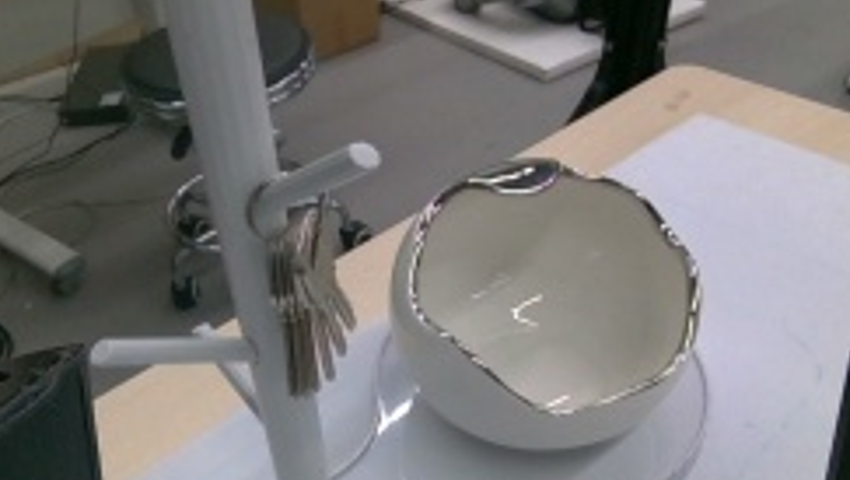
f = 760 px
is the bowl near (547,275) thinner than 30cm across Yes.
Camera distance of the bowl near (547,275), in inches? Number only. 15.2
